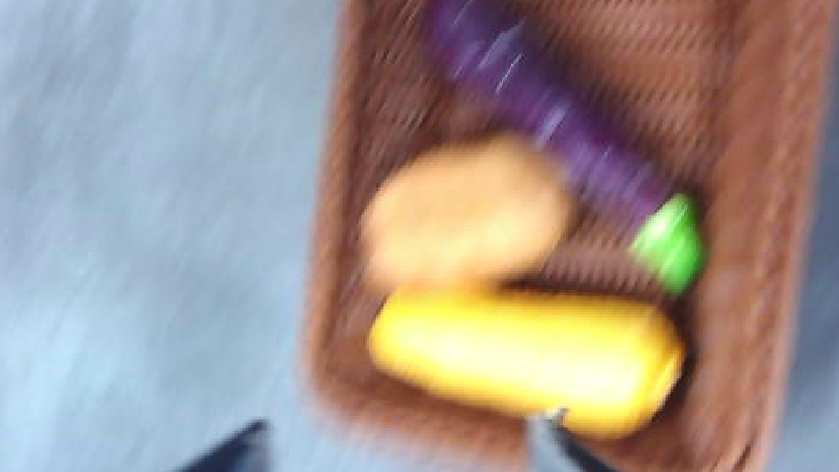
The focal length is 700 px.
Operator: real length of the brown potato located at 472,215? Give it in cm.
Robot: 9.0 centimetres.
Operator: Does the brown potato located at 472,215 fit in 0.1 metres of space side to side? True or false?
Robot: True.
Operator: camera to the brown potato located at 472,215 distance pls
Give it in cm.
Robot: 27.8 centimetres.
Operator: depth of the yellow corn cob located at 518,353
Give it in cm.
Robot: 29.0 centimetres.
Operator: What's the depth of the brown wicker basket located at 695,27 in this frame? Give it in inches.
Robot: 11.9 inches.
